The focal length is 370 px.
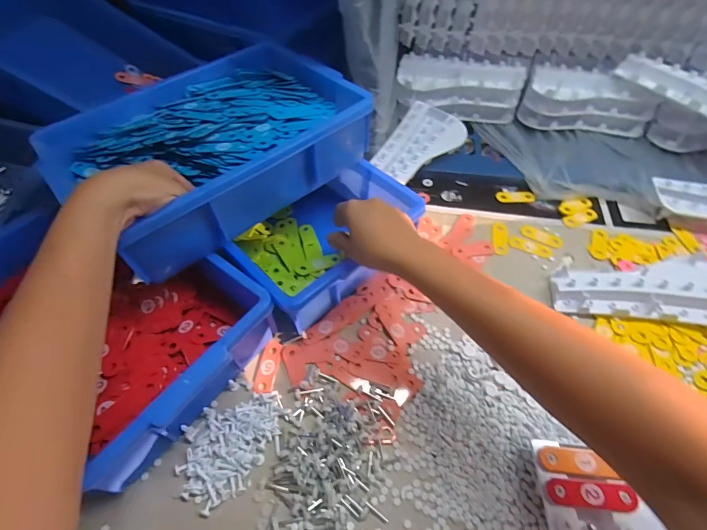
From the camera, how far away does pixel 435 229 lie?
601mm

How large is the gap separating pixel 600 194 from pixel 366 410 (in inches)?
21.01

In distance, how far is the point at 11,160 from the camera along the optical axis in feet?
2.15

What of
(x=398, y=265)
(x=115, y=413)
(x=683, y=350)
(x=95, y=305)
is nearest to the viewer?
(x=95, y=305)

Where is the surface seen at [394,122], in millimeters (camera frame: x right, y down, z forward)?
(79, -276, 708)

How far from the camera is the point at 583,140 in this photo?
702 millimetres

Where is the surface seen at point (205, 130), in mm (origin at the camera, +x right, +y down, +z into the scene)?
(-192, -174, 474)

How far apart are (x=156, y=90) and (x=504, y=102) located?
1.974ft

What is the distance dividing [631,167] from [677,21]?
0.26 m

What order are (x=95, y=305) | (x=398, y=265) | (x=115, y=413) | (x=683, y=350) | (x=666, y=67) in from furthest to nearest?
(x=666, y=67) → (x=683, y=350) → (x=115, y=413) → (x=398, y=265) → (x=95, y=305)

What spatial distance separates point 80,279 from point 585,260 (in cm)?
63.3

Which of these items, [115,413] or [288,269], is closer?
[115,413]

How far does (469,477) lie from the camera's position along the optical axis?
1.271 ft

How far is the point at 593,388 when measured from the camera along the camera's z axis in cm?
24.6

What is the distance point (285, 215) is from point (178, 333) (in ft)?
0.83

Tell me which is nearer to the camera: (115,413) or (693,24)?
(115,413)

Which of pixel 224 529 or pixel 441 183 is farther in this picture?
pixel 441 183

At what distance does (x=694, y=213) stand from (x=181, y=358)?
0.78 m

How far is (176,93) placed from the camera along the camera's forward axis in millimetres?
537

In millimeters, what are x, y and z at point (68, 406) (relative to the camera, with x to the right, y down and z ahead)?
(-173, 86, 223)

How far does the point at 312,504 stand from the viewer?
0.37 meters

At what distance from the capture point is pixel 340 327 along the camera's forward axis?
1.617 ft

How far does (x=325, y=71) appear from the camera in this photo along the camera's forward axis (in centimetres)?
52.1
